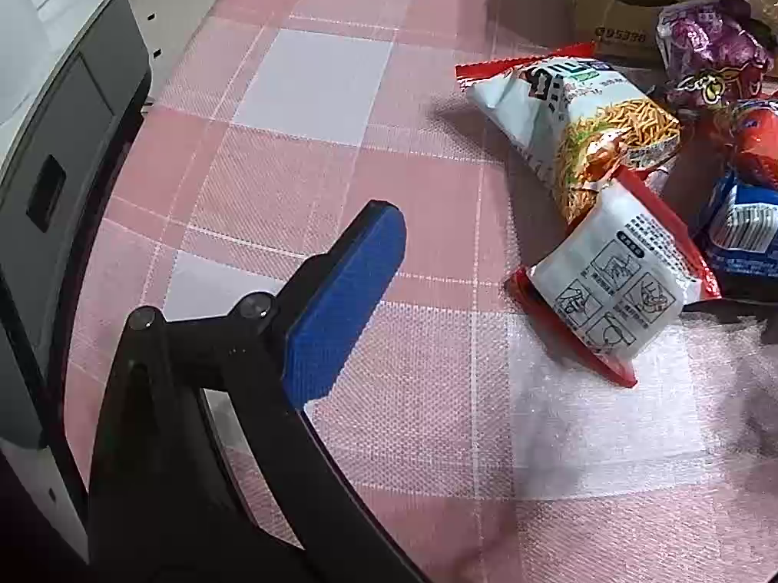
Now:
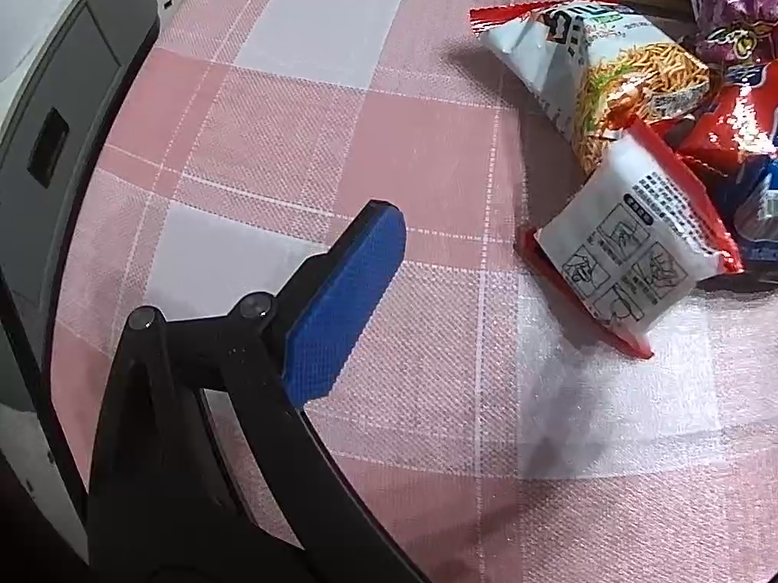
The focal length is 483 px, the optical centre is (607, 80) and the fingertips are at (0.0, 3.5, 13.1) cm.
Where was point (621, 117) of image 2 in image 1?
[599, 170]
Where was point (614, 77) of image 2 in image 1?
[593, 134]
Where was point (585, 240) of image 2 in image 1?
[579, 274]
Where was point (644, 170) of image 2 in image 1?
[634, 211]
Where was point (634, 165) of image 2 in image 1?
[624, 206]
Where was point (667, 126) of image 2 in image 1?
[644, 175]
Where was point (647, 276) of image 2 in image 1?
[638, 304]
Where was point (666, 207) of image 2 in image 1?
[654, 242]
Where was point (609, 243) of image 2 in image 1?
[602, 276]
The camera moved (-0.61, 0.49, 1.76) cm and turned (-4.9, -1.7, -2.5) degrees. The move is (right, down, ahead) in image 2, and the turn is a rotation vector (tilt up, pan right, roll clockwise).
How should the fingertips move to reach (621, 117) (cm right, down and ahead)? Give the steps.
Match in image 1: (599, 170)
Lens distortion: too large to triangulate
Depth ≈ 20.9 cm
Right of the camera = (x − centre x) × depth ÷ focal length = (621 − 607) × 20.9 ÷ 483 = 0.6 cm
Down from the camera = (y − centre y) × depth ÷ focal length = (117 − 80) × 20.9 ÷ 483 = 1.6 cm
From the fingertips = (right, down, depth) − fingertips = (0.6, 1.6, 20.9) − (0.0, 3.5, 13.1) = (0.6, -1.9, 7.8) cm
Would closing now pinch that exact spot? no
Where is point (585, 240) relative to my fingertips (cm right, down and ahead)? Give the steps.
Match in image 1: (579, 274)
Lens distortion: too large to triangulate
Depth ≈ 18.4 cm
Right of the camera ≈ -0.9 cm
Down from the camera ≈ 6.3 cm
From the fingertips = (right, down, depth) − fingertips = (-0.9, 6.3, 18.4) − (0.0, 3.5, 13.1) = (-0.9, 2.8, 5.3) cm
Would closing now pinch that exact spot? no
